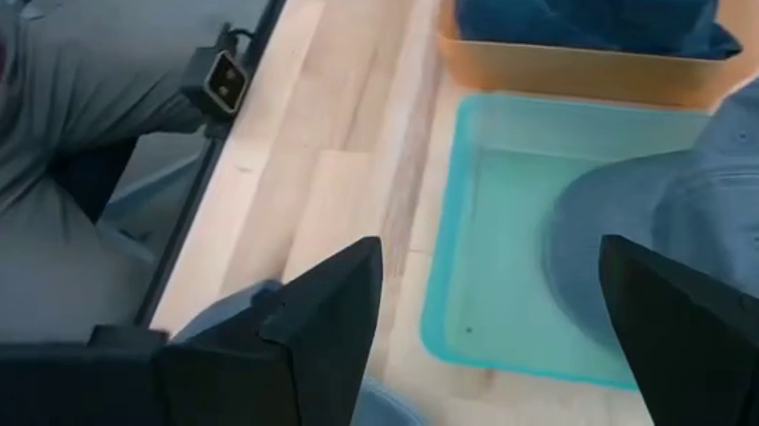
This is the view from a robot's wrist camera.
my fingertips and the stitched brim at (605, 206): how far apart, in metres? A rough figure will do.
0.26 meters
